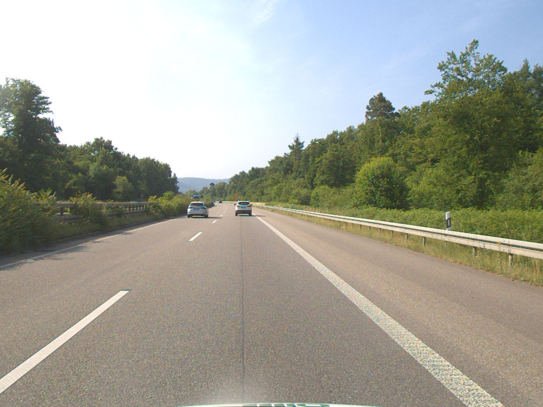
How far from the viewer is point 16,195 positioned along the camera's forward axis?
1716 cm

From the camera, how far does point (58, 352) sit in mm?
5522

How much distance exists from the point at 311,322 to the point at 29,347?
3.39 meters

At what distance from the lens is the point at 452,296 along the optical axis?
9.50 m

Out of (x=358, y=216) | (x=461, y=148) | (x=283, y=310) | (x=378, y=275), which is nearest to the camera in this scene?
(x=283, y=310)

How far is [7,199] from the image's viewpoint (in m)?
16.7

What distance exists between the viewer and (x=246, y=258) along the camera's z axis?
49.6ft

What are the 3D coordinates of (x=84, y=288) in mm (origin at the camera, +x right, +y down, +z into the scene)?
(-3274, 1428, 9526)

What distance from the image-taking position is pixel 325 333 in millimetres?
6557

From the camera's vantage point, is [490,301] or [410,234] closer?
[490,301]

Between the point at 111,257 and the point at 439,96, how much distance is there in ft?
111

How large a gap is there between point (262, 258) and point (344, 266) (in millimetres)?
2447

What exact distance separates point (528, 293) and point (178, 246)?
1179 centimetres

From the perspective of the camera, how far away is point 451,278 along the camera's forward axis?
11.7 meters

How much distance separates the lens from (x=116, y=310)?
7.87 meters

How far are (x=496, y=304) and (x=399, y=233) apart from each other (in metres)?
13.1

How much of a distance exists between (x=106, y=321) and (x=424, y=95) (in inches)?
1748

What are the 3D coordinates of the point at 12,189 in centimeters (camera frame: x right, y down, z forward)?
(-845, -44, 1765)

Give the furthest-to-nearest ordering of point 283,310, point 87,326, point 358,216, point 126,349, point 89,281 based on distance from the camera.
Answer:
point 358,216 → point 89,281 → point 283,310 → point 87,326 → point 126,349

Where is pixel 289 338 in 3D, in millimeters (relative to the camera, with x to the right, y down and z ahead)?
(205, 1475, 6285)

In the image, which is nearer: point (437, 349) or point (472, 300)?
point (437, 349)

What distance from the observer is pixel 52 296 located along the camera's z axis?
8736mm

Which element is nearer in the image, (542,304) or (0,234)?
(542,304)
